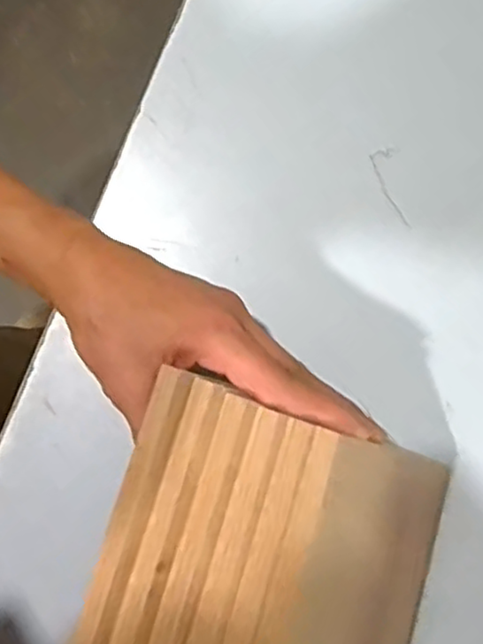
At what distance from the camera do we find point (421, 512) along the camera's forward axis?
0.396 metres

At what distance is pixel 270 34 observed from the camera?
1.440 feet

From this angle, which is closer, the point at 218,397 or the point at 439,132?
the point at 218,397

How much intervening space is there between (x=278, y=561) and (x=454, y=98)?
30.3 centimetres

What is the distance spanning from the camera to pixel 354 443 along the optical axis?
329 millimetres

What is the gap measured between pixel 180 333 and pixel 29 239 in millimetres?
91

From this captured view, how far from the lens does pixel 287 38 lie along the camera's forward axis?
17.31 inches

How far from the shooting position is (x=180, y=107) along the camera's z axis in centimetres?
43.3

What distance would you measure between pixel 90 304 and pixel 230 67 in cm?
20.4

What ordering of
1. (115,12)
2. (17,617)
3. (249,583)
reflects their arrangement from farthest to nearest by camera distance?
(115,12), (17,617), (249,583)

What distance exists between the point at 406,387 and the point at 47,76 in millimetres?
1067

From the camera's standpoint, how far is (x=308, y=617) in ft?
1.074

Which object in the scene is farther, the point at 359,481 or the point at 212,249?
the point at 212,249

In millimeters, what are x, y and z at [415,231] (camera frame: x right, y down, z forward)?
(110, -59, 436)

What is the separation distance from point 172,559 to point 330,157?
0.254 metres

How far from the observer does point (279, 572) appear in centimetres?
31.7

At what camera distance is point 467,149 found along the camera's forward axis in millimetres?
437

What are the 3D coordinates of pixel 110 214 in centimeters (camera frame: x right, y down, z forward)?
(-8.3, -6.8, 42.2)

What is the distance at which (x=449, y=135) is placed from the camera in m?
0.437

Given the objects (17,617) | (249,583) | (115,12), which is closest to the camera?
(249,583)

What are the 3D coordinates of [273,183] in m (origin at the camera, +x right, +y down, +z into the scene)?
(0.021, -0.090, 0.435)

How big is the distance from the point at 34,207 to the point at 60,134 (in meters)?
0.972

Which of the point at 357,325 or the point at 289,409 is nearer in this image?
the point at 289,409
